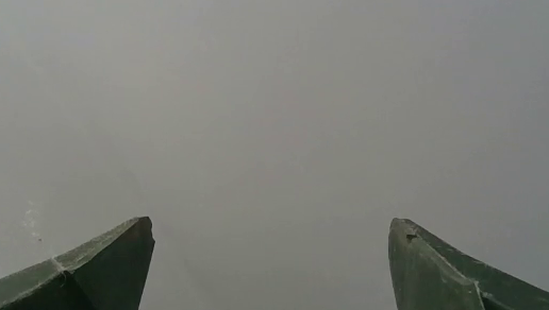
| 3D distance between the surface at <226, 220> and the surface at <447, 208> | 34 centimetres |
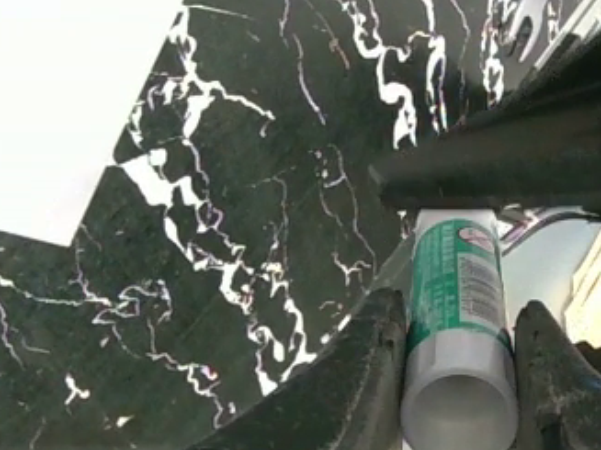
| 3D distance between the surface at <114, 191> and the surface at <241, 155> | 7 centimetres |
